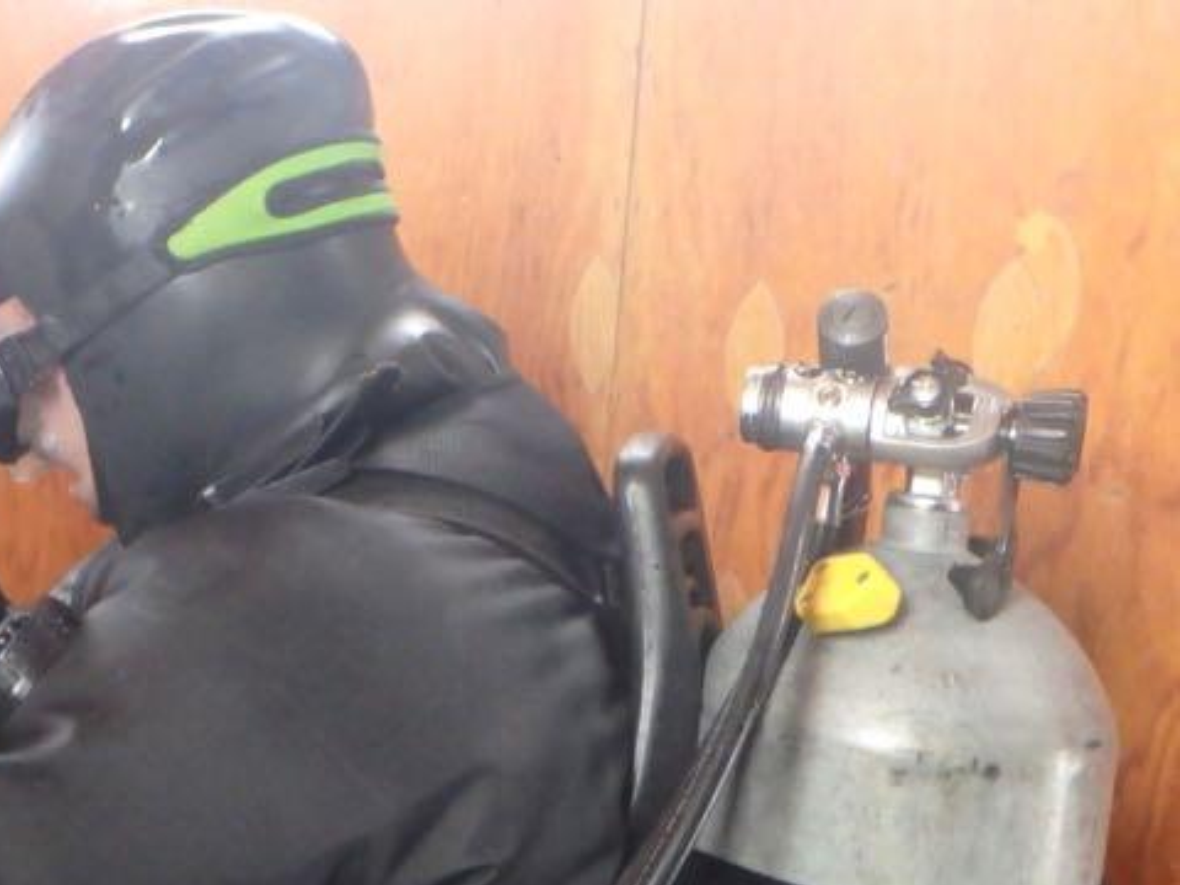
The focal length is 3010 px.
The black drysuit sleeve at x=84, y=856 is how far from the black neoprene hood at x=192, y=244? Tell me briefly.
Looks like 1.1 feet.
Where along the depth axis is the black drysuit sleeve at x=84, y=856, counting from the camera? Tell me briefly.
I'd estimate 4.5 feet.
